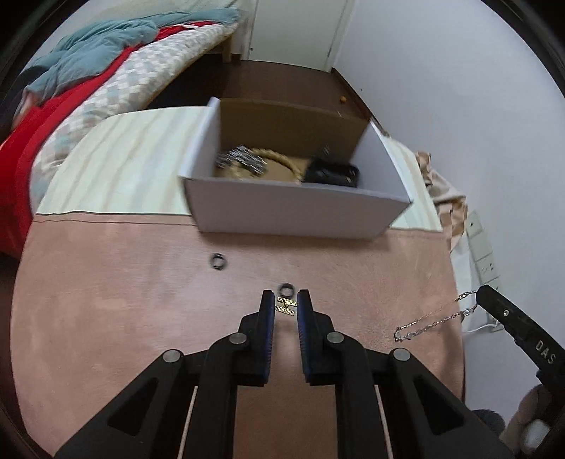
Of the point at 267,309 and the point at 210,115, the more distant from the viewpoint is the point at 210,115.
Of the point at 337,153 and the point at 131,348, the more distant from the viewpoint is the point at 337,153.
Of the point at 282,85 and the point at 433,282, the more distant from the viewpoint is the point at 282,85.
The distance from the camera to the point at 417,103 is 31 in.
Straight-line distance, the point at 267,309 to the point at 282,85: 68 in.
